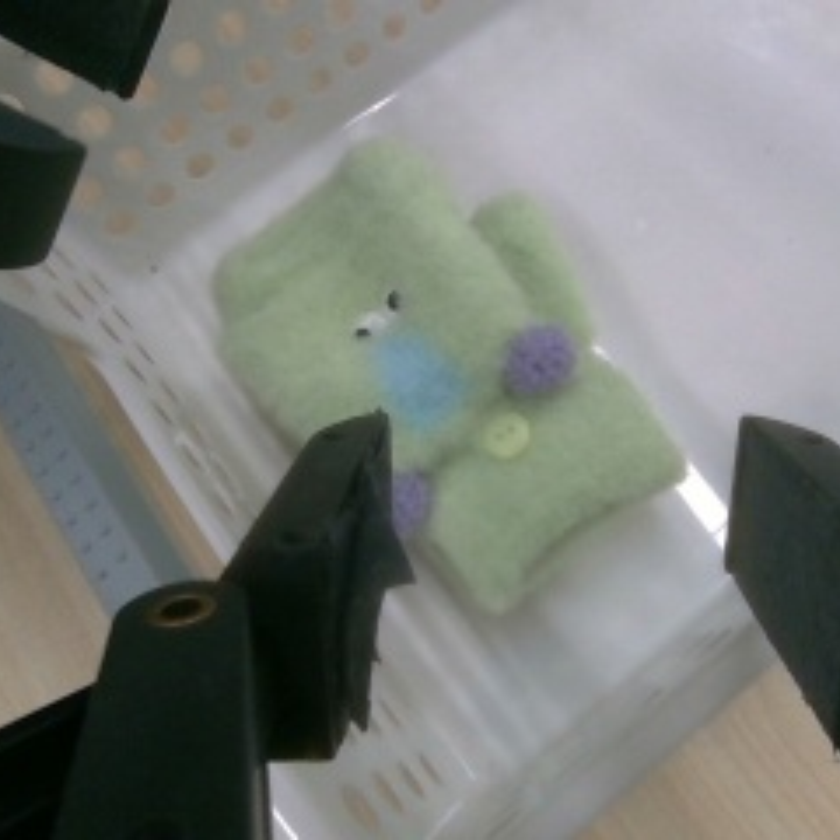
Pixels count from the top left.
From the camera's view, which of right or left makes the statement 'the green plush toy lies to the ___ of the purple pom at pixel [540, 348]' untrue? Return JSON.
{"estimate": "right"}
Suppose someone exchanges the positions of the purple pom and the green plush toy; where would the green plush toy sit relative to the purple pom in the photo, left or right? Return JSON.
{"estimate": "right"}
